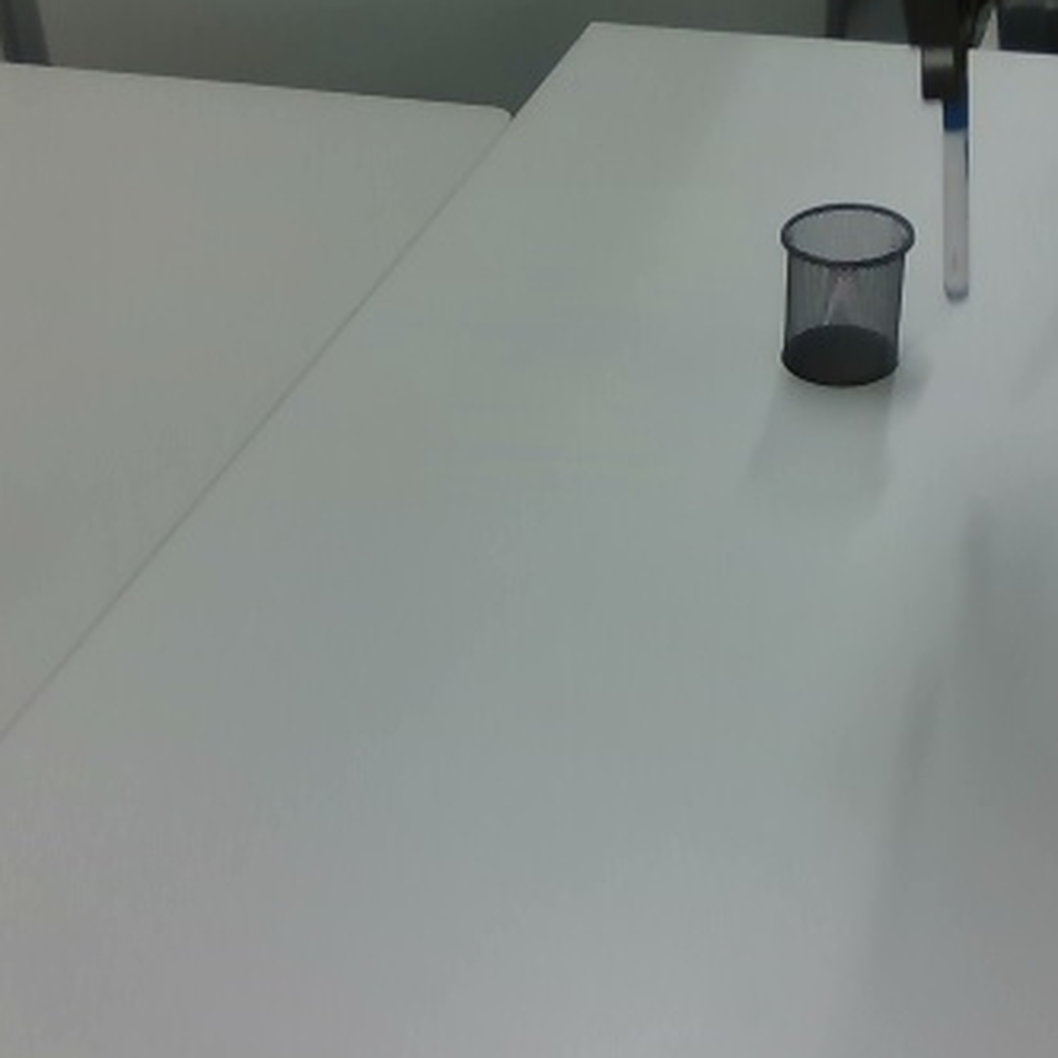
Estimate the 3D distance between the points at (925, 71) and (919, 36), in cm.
4.1
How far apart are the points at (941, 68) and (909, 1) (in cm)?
6.9
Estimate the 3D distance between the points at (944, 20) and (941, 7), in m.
0.011
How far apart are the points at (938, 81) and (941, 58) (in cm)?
1.2
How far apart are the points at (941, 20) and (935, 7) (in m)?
0.008
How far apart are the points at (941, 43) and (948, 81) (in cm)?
3.6
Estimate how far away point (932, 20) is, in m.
1.032
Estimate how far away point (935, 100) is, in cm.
110.0
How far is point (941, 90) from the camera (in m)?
1.089
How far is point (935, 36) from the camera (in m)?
1.050
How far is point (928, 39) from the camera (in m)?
1.052
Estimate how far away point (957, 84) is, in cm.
108.9
